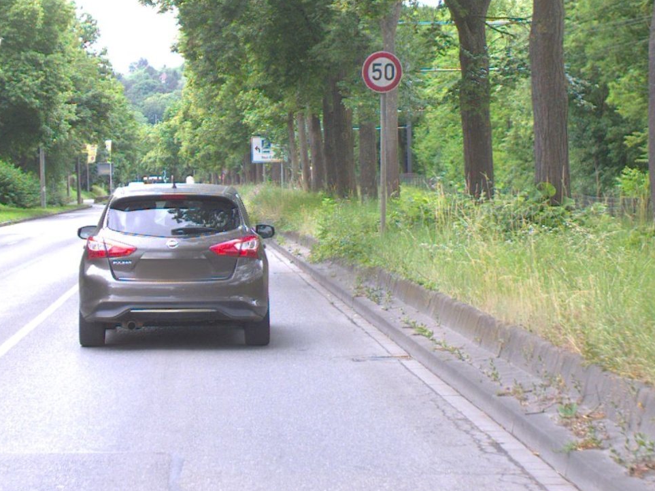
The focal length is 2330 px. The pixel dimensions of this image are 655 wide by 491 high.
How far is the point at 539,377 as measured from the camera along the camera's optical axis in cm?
1644

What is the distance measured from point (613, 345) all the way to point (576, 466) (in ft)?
6.01

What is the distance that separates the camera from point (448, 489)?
11.8 m

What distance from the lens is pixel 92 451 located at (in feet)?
43.7

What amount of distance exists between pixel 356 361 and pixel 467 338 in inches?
43.1

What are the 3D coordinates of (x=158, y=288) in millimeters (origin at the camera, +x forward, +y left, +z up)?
(20393, 1481, -372)

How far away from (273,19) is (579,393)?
154 feet

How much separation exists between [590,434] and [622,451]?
79 centimetres

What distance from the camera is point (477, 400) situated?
16.4 metres

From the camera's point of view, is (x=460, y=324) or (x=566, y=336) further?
(x=460, y=324)

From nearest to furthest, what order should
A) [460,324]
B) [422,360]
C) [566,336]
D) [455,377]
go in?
[566,336]
[455,377]
[422,360]
[460,324]

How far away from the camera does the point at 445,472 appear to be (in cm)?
1243

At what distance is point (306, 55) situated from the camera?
71826 mm

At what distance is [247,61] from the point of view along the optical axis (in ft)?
218

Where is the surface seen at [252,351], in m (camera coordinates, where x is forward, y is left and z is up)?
(21.28, 0.68, -0.96)

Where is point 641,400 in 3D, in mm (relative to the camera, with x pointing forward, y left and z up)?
(12654, -1686, -831)

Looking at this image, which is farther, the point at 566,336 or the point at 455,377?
the point at 455,377

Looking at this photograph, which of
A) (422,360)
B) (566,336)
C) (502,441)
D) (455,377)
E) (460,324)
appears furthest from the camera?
(460,324)

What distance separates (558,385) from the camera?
15520mm

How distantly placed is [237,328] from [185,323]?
0.96 metres

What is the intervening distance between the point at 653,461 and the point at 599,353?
12.7ft

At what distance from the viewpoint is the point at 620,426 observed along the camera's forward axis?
43.2 feet
